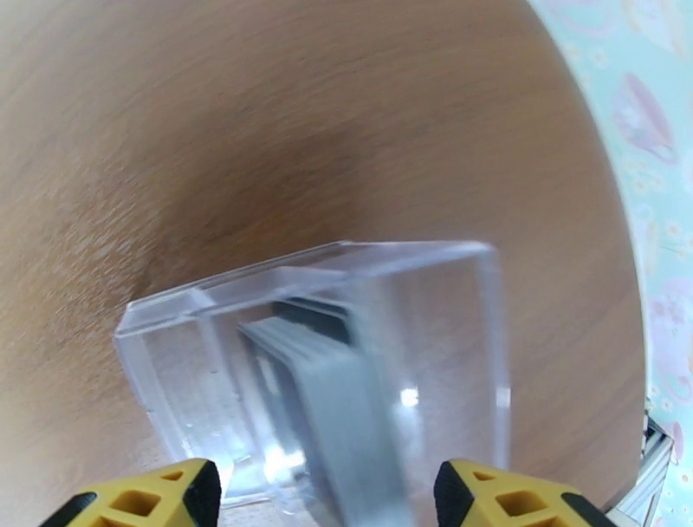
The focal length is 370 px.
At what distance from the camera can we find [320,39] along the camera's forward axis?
123 millimetres

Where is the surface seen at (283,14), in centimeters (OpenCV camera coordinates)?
(-2.3, -11.6, 11.9)

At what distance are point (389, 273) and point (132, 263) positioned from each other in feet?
0.34

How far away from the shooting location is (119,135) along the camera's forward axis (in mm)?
119

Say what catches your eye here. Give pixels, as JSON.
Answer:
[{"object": "clear box", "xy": [442, 347]}]

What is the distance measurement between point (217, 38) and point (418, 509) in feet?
0.82

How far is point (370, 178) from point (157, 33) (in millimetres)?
117

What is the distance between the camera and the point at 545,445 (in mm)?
177

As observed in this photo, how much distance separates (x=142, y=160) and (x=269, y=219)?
0.06 meters

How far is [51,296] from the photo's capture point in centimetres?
12.4

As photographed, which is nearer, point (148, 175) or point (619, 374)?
point (148, 175)

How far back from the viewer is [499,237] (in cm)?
14.9

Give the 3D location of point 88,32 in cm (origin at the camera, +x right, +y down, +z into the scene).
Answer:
(-12.0, -12.3, 10.4)

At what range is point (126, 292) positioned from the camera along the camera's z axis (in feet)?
0.43

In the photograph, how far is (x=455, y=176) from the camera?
0.464 ft

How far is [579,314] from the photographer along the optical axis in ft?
0.54

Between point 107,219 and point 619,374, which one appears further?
point 619,374
